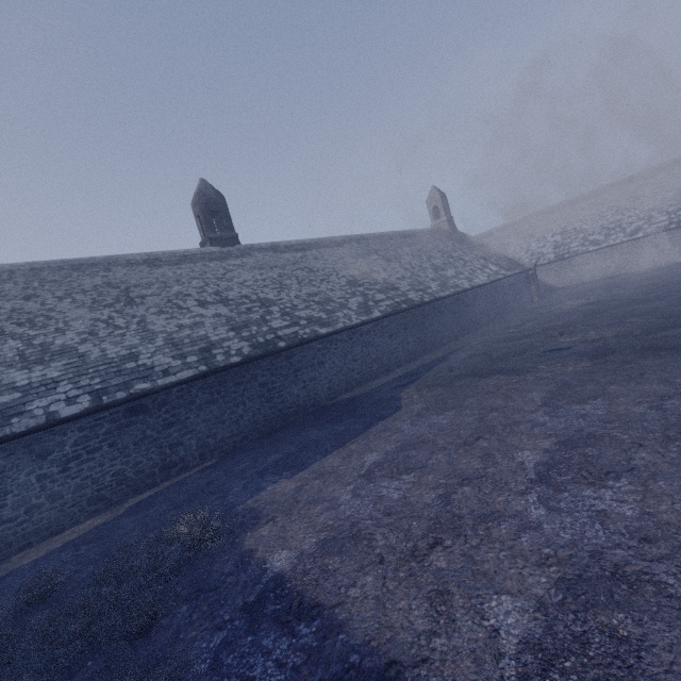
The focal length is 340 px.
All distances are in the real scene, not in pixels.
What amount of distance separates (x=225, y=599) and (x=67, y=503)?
702 cm

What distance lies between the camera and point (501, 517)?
4.93 m

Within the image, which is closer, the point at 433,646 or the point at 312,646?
the point at 433,646

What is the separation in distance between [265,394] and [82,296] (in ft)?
26.7

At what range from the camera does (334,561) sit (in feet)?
16.4

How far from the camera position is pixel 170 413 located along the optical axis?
10.9 meters

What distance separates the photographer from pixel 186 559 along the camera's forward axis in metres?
5.88

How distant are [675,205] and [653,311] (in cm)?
2437

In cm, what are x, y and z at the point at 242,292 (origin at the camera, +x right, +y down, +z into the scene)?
(-467, -230, 1617)

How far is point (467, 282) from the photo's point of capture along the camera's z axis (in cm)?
2350

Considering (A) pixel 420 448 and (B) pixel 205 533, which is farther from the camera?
(A) pixel 420 448

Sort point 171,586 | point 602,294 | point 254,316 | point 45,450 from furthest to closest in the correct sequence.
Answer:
point 602,294, point 254,316, point 45,450, point 171,586

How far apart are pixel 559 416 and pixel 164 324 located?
1294 cm

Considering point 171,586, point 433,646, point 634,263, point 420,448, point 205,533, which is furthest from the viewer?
point 634,263

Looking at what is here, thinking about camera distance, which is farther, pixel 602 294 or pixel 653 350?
pixel 602 294

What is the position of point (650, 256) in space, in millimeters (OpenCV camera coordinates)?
(27641, -7444, 30344)

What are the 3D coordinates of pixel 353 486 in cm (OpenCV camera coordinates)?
(27, 301, 700)

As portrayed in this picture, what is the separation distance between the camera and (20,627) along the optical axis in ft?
16.6

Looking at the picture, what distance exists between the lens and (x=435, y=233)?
103 ft

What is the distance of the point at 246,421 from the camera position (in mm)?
12352

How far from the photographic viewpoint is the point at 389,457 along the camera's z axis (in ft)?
25.8

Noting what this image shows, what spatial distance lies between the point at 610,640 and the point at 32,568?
10400 millimetres

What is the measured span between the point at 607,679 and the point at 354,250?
75.4 ft
